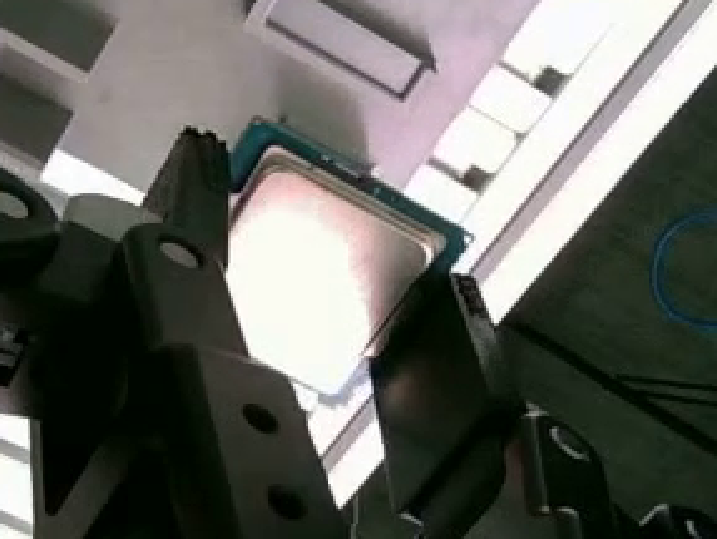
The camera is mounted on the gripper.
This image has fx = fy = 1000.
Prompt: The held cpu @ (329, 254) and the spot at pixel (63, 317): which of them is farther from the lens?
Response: the held cpu @ (329, 254)

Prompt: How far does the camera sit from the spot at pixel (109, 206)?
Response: about 127 millimeters

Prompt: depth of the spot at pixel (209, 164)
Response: about 138 millimeters

